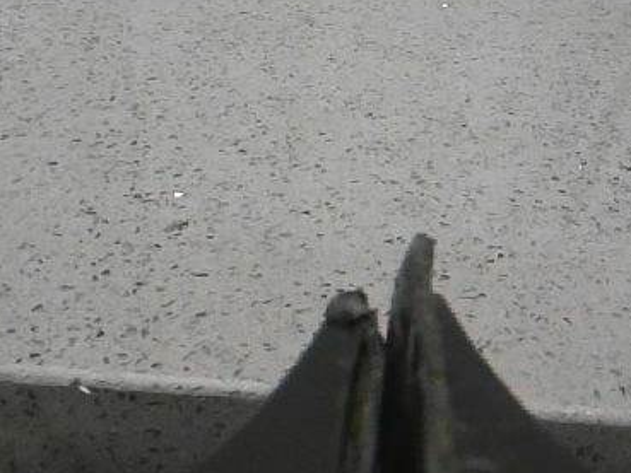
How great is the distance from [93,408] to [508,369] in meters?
0.09

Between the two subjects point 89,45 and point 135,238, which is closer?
point 135,238

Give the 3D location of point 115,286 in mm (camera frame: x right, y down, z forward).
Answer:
(-48, 12, 212)

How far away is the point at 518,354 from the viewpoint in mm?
200

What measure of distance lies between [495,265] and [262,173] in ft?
0.25

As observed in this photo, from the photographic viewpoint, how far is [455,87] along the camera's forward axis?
0.31 metres

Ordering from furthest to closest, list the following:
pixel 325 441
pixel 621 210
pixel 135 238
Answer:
1. pixel 621 210
2. pixel 135 238
3. pixel 325 441

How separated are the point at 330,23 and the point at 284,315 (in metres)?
0.19

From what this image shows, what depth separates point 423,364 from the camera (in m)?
0.10

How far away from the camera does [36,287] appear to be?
0.689 ft

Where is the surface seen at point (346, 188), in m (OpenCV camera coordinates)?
(0.009, -0.014, 0.253)

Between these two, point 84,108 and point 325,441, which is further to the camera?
point 84,108

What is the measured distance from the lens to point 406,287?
0.394 feet

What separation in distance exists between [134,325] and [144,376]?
0.02 metres

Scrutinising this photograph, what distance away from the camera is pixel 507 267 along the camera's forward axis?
22.7cm

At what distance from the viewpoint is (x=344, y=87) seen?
308 millimetres

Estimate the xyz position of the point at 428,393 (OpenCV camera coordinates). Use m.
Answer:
(0.012, 0.017, 0.090)

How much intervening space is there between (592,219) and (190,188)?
120mm

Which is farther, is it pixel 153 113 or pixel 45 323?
pixel 153 113

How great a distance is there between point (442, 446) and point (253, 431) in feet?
0.06

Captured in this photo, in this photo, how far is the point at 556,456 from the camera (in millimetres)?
77

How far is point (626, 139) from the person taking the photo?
290 millimetres

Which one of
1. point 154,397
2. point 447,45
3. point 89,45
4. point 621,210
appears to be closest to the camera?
point 154,397
